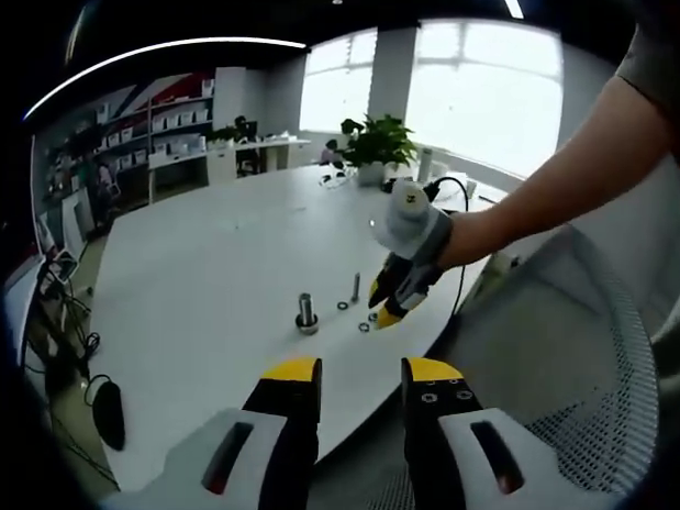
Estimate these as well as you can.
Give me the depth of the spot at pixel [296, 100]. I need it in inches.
156.3in

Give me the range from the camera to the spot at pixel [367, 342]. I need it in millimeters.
340mm

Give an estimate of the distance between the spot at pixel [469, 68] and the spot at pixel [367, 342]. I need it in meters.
2.899m

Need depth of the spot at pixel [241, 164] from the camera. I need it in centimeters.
375.8cm

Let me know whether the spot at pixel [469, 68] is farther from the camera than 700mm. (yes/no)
yes

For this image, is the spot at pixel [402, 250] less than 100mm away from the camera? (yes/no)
no

